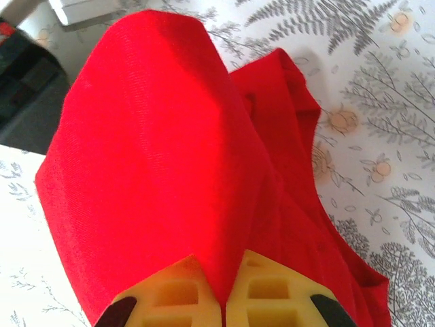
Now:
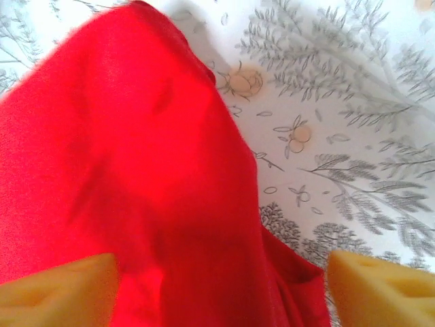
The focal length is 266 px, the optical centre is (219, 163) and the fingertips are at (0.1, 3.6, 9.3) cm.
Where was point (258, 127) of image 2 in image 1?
[348, 157]
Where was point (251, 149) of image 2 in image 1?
[340, 174]
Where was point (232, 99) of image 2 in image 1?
[331, 132]
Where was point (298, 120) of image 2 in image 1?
[382, 157]
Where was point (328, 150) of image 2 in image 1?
[403, 184]
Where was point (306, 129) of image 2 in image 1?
[387, 165]
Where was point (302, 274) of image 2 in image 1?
[369, 280]
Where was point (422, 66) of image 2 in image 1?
out of view
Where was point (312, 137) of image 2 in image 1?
[392, 172]
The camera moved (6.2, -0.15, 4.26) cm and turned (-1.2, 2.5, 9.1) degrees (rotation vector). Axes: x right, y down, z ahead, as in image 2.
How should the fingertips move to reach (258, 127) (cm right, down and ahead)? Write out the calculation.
Match in image 1: (348, 157)
Lens distortion: small
Without the rotation = (348, 157) rotated by (1.2, -2.5, -9.1) degrees = (331, 133)
Disparity in x = 331 − 258 = 73 px
Pixels from centre = 331 − 219 = 112 px
Depth = (focal length × move right − pixels from centre × move ahead) / disparity = (266 × 6.2 − 112 × 4.26) / 73 = (1649.2 − 477.12) / 73 = 1172.08 / 73 = 16.1 cm
Right of the camera = (x − centre x) × depth / focal length = (258 − 219) × 16.1 / 266 = 2.4 cm
Down from the camera = (y − centre y) × depth / focal length = (127 − 163) × 16.1 / 266 = -2.2 cm
From the fingertips = (right, down, depth) − fingertips = (2.4, -2.2, 16.1) − (0.1, 3.6, 9.3) = (2.3, -5.8, 6.8) cm
If I closed now, would that point be between the fingertips? no
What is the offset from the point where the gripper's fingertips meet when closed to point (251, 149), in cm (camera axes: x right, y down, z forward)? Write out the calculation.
Match in image 1: (340, 174)
Lens distortion: small
Without the rotation = (340, 174) rotated by (1.2, -2.5, -9.1) degrees = (326, 150)
Disparity in x = 326 − 251 = 75 px
Pixels from centre = 326 − 219 = 107 px
Depth = (focal length × move right − pixels from centre × move ahead) / disparity = (266 × 6.2 − 107 × 4.26) / 75 = (1649.2 − 455.82) / 75 = 1193.38 / 75 = 15.9 cm
Right of the camera = (x − centre x) × depth / focal length = (251 − 219) × 15.9 / 266 = 1.9 cm
Down from the camera = (y − centre y) × depth / focal length = (149 − 163) × 15.9 / 266 = -0.8 cm
From the fingertips = (right, down, depth) − fingertips = (1.9, -0.8, 15.9) − (0.1, 3.6, 9.3) = (1.8, -4.4, 6.6) cm
If I closed now, would that point be between the fingertips? no
